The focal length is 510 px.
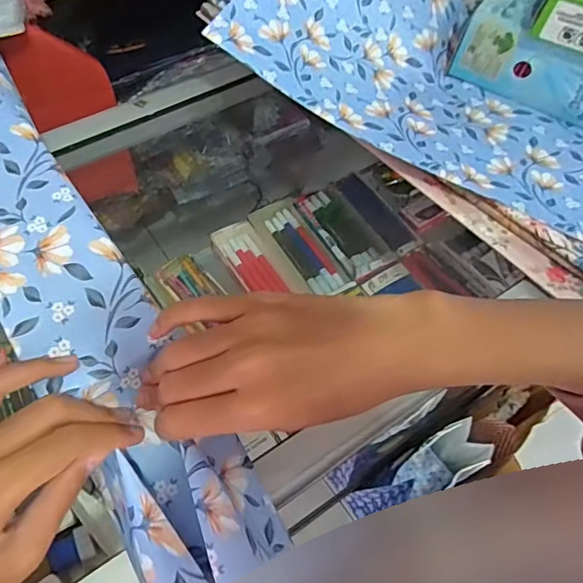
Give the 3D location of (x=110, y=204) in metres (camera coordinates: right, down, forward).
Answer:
(-0.429, -0.205, 1.152)

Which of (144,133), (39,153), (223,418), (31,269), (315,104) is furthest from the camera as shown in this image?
(144,133)

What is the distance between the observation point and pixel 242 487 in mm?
276

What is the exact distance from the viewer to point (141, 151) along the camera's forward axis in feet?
4.351

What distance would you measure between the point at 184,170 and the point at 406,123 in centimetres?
101.7

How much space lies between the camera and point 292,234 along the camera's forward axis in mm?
700

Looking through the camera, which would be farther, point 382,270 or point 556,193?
point 382,270

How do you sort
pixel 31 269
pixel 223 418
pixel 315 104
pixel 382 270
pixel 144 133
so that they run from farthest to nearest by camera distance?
pixel 144 133, pixel 382 270, pixel 315 104, pixel 31 269, pixel 223 418

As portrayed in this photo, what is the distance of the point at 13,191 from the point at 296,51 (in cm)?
28.6

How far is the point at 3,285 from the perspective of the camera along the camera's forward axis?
0.268 m

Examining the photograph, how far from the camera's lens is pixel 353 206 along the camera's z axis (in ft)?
2.362

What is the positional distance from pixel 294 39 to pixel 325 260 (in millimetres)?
284

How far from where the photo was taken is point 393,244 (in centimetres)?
69.2

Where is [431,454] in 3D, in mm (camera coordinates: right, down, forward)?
(322, 389, 1261)

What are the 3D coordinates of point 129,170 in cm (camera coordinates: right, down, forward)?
(-38.2, -28.1, 115.0)

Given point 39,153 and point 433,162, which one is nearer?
point 39,153

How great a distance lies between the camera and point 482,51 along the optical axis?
0.509m

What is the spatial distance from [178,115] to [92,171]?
27.0cm

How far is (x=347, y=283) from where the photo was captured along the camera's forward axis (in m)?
0.652

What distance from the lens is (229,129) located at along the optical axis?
1400 millimetres

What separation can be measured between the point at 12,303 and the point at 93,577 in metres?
0.182

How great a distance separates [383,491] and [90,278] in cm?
107.3

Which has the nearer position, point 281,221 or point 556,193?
point 556,193
